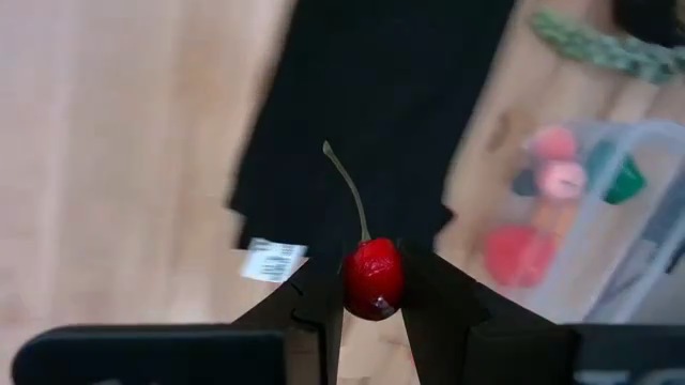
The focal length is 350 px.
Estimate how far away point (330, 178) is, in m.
0.237
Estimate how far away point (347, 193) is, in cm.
24.4
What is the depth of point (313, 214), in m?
0.243
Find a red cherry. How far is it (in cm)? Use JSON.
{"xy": [375, 277], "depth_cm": 8.7}
